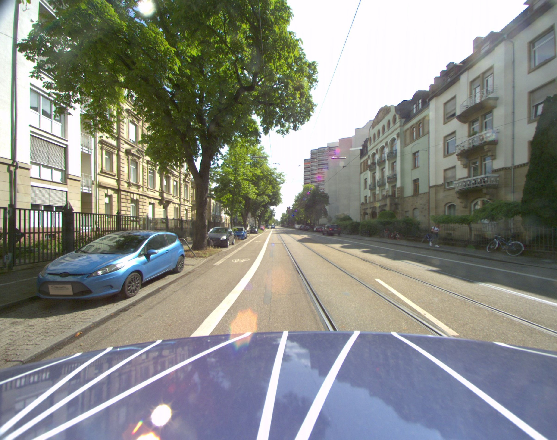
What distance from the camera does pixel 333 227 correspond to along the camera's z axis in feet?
102

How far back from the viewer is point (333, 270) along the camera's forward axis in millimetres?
7522

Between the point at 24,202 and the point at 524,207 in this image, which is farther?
the point at 24,202

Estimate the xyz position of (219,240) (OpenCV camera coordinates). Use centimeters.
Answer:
(-399, 142, 1455)

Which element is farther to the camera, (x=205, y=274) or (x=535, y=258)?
(x=535, y=258)

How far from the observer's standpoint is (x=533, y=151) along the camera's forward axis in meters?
9.84

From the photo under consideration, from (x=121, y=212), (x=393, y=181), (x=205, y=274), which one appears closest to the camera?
(x=205, y=274)

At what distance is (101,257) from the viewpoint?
5243 millimetres

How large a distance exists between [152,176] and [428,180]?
32.2 m

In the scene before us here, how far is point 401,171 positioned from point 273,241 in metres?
21.2

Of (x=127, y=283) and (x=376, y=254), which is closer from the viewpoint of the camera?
(x=127, y=283)

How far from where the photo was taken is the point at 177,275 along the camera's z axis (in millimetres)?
7233

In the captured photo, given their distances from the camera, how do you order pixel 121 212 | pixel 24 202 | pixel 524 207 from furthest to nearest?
pixel 121 212
pixel 24 202
pixel 524 207

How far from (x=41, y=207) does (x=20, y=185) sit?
1612 mm

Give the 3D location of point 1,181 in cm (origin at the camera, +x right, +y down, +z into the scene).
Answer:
(-1419, -193, 1144)

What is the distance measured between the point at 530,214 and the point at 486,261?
3.24 m

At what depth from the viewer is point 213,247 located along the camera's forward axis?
14.7m

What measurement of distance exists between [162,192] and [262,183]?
1244 cm

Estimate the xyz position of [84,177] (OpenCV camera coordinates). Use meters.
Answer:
(-14.80, -3.20, 16.81)

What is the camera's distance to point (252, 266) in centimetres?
876

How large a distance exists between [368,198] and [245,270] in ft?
123

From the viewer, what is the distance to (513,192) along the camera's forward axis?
600 inches

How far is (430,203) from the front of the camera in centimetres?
2332
